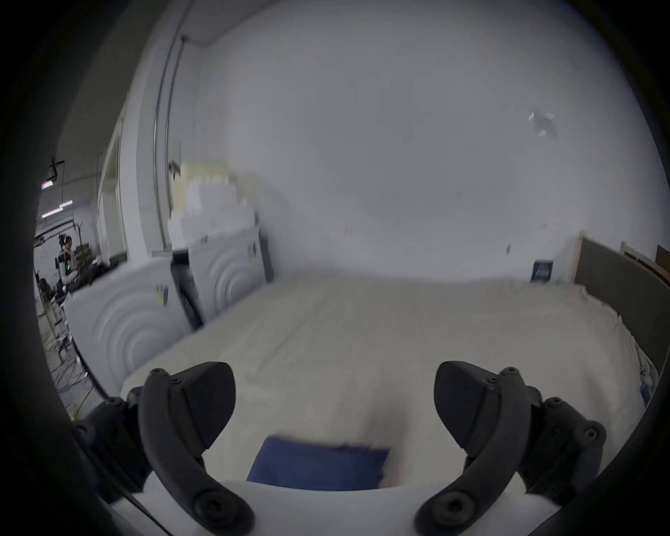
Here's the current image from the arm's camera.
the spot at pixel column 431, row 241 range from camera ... 103 cm
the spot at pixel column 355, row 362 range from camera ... 54 cm
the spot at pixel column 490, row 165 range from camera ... 76 cm
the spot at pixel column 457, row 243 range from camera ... 97 cm
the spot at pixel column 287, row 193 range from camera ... 124 cm
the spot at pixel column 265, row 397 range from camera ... 43 cm
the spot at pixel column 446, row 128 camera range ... 78 cm
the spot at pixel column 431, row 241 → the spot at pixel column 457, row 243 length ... 16 cm
